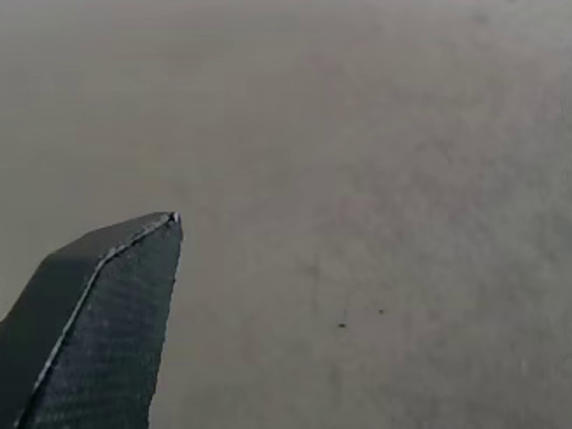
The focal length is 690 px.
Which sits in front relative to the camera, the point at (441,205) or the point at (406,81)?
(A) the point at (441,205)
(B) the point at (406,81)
A
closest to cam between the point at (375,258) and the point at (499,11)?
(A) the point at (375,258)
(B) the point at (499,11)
A
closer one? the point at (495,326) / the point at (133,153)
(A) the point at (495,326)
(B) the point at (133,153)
A
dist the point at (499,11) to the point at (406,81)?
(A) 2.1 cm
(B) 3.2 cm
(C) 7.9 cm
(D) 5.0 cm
D
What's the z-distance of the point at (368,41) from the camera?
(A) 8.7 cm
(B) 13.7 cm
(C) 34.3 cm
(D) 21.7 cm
D
